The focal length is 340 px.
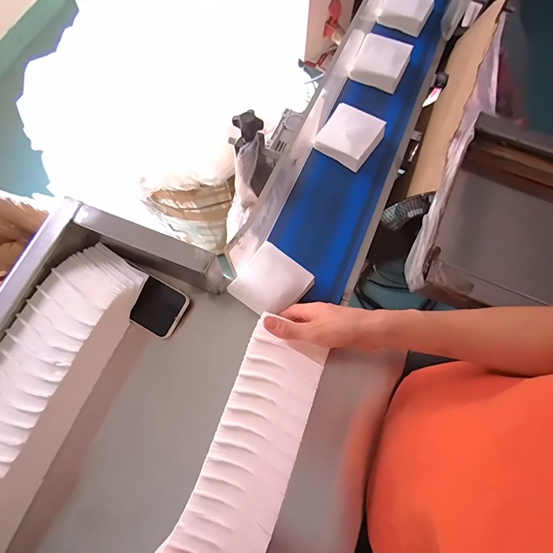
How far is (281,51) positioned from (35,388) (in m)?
1.898

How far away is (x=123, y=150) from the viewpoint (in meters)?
1.006

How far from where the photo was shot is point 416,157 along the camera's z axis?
0.661 m

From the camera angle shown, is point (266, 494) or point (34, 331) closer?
point (266, 494)

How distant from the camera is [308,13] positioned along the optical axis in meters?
1.581

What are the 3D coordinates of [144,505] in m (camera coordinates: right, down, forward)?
(-0.181, 0.314, 0.470)

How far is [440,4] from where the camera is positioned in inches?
28.80

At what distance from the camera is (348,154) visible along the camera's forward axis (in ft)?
1.903

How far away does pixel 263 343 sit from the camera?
423mm

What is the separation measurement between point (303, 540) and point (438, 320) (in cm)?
46.0

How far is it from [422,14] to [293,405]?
2.630 ft

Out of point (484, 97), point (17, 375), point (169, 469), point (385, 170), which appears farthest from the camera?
point (484, 97)

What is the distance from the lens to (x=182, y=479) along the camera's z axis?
0.487m

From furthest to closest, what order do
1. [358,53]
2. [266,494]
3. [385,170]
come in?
1. [358,53]
2. [385,170]
3. [266,494]

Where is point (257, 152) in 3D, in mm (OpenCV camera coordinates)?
(-30, -198, 546)

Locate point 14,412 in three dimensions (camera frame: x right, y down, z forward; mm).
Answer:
(-305, 158, 399)

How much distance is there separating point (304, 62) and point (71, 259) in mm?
1825

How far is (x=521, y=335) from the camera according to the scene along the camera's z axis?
1.162 ft

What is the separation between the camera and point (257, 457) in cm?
38.0

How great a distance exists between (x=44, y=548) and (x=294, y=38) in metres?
2.017

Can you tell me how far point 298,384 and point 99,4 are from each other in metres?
1.099

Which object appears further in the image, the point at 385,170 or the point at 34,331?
the point at 385,170

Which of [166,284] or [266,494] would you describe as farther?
[166,284]
